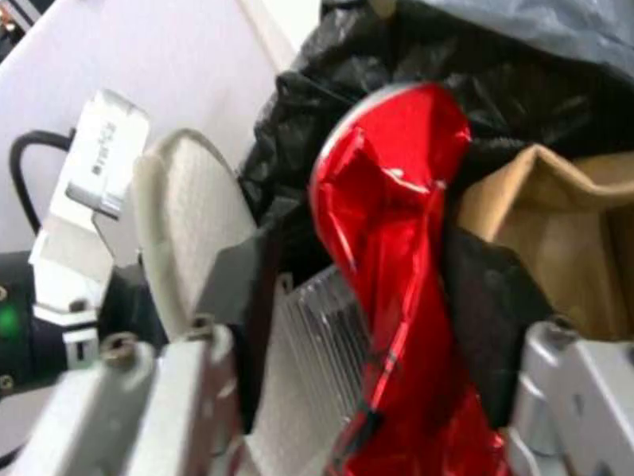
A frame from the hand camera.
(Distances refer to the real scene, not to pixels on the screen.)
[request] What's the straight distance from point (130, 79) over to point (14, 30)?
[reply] 180.1 centimetres.
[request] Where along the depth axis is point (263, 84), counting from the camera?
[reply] 76.4 centimetres.
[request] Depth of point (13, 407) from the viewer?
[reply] 58.2 centimetres.
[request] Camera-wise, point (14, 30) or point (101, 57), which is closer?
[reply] Point (101, 57).
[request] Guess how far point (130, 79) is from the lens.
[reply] 61.7 centimetres.
